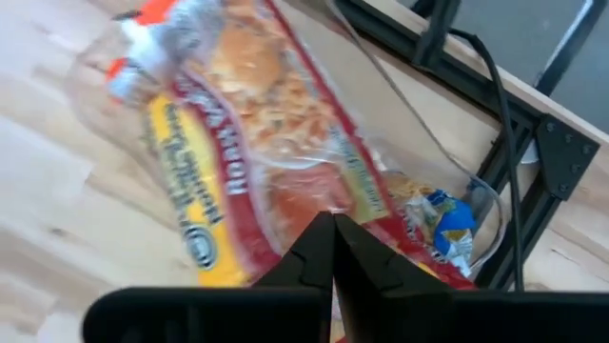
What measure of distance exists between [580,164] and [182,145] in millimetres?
348

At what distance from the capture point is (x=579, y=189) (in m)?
0.31

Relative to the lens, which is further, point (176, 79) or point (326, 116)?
point (176, 79)

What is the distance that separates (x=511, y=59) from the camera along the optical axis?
12.76 inches

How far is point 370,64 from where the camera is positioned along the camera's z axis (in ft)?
0.96

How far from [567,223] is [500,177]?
0.305 feet

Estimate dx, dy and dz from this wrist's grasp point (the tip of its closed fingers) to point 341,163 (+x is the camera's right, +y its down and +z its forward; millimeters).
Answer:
(4, -23, 18)

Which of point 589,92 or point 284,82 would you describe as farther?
point 589,92

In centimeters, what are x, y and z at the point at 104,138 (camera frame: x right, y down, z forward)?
(-18.7, -3.3, 28.5)

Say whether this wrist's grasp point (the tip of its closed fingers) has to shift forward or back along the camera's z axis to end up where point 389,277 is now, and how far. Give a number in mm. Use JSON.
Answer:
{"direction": "back", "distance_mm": 48}

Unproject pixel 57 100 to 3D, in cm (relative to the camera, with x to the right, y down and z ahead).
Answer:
(-22.8, -6.8, 28.0)

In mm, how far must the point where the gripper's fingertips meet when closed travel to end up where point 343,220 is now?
15

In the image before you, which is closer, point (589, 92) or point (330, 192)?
point (330, 192)

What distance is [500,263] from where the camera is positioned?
0.30 m

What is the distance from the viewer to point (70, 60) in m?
0.28

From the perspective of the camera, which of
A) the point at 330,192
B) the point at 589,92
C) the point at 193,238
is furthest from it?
the point at 589,92

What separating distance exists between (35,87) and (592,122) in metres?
0.56

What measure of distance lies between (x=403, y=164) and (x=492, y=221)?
108 millimetres

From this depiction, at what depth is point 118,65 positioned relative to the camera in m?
0.17

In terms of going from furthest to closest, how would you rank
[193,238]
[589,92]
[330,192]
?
[589,92] > [193,238] > [330,192]

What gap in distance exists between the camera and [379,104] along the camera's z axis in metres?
0.30

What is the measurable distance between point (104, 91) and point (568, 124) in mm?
449

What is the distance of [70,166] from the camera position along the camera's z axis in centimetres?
28.5

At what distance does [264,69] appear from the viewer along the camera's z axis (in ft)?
0.45

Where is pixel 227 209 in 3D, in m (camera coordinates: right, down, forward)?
(-0.036, 0.016, 0.143)

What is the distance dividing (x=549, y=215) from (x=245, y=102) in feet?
1.03

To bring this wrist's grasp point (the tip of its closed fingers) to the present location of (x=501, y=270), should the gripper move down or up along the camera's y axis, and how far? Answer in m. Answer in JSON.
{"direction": "down", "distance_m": 0.076}
